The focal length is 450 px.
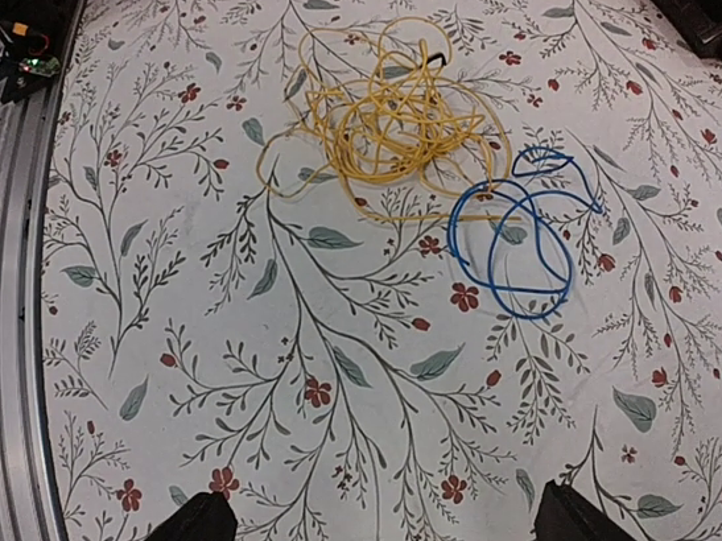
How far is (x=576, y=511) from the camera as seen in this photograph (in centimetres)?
7.6

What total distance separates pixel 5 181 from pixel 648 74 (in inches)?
22.08

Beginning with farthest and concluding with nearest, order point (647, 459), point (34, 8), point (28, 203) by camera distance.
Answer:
point (34, 8)
point (28, 203)
point (647, 459)

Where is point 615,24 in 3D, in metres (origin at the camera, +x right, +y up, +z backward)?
(0.230, 0.228, -0.324)

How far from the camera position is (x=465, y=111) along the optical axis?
291 millimetres

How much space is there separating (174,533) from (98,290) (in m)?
0.24

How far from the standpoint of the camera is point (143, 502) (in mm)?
216

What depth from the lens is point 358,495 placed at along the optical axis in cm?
21.2

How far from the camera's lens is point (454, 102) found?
29.5cm

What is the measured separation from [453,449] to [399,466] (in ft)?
0.10

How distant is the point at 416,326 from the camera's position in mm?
242

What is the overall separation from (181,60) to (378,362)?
11.64 inches

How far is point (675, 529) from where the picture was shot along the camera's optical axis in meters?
0.19

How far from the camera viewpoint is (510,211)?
24.1 centimetres

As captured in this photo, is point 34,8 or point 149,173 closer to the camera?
point 149,173

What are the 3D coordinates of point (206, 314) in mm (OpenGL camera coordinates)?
(-91, -25, -253)

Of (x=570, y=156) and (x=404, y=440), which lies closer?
(x=404, y=440)

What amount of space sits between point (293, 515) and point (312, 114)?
0.825 ft

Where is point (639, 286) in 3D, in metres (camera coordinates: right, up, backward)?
(0.170, -0.009, -0.239)

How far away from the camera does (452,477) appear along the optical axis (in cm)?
21.2

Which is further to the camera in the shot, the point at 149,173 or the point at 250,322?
the point at 149,173

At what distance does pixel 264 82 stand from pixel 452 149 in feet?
0.49

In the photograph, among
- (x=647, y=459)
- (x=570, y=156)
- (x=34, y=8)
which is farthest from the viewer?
(x=34, y=8)
